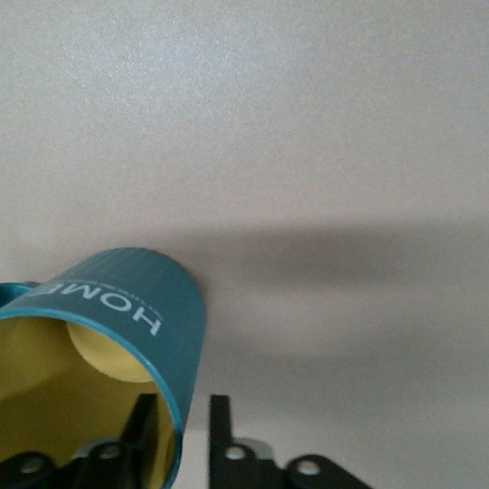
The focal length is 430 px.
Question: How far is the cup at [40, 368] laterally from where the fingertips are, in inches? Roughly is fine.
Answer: For the cup at [40, 368]: 3 inches to the left.

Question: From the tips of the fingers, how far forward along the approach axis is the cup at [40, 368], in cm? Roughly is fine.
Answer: About 3 centimeters.

